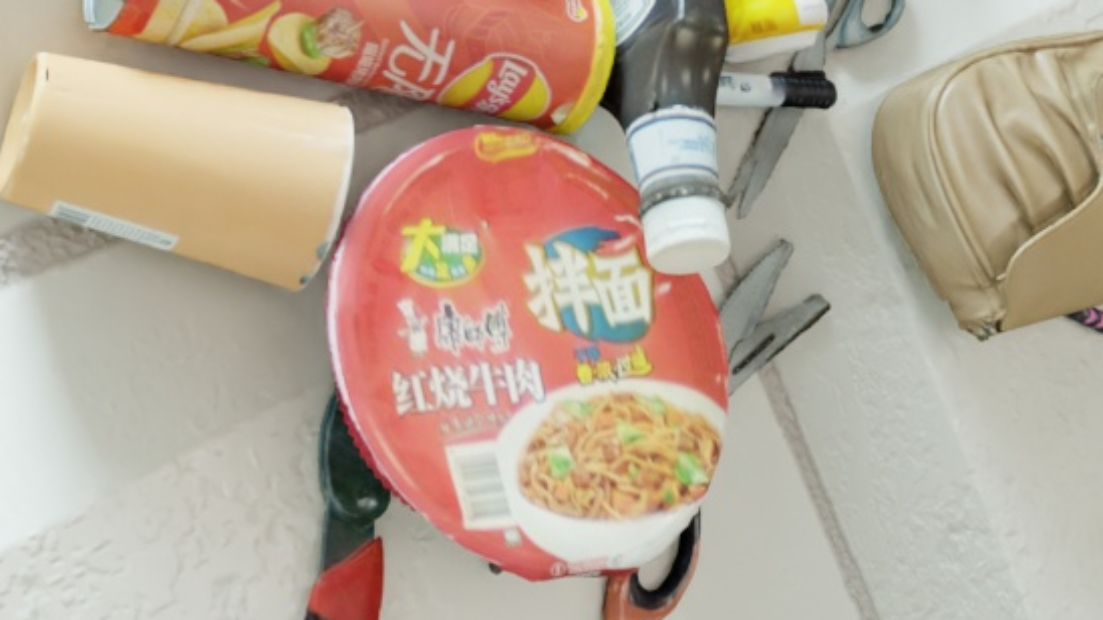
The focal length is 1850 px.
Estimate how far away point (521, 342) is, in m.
0.74
